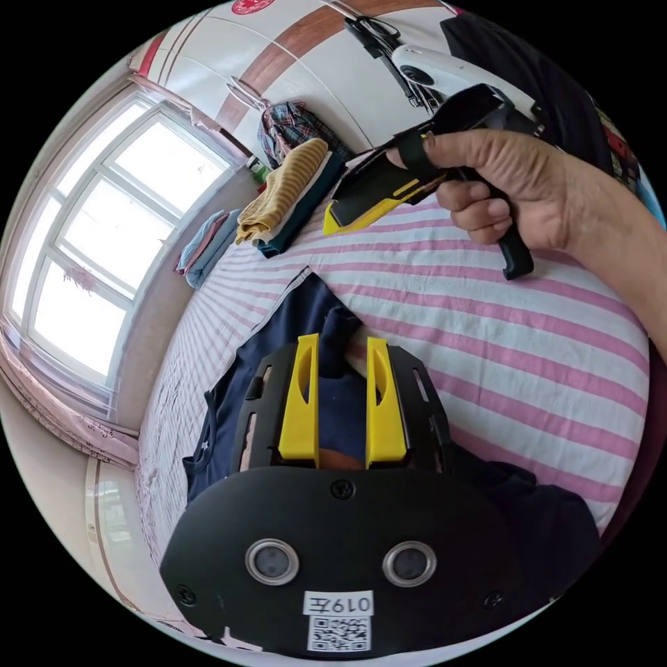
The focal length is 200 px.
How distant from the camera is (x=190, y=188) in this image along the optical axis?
5.756 ft

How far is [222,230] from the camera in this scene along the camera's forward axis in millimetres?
1474

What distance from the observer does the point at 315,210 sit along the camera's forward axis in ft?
2.23

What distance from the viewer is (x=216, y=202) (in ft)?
6.05

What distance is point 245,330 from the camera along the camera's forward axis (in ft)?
2.04

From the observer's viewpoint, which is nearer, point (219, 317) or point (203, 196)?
point (219, 317)

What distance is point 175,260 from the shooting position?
5.827ft

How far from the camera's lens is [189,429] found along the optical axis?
65.4cm

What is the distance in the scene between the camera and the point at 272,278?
0.65 meters

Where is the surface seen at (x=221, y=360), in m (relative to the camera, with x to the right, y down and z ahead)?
(-0.444, 0.092, 0.664)

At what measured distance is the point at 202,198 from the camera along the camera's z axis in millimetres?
1760

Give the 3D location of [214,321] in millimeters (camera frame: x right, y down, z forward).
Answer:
(-634, -75, 885)

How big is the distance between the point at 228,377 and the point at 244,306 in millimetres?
298

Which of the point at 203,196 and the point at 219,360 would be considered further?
the point at 203,196

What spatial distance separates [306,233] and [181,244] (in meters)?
2.26

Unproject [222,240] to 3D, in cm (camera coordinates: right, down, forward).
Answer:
(-106.6, -88.4, 149.6)

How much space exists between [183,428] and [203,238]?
159.0 cm

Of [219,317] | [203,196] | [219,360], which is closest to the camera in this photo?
[219,360]

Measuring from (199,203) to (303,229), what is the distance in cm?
235.3

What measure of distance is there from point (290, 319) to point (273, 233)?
393 mm

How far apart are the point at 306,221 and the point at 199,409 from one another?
2.843ft

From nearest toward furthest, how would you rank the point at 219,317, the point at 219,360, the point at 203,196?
the point at 219,360
the point at 219,317
the point at 203,196
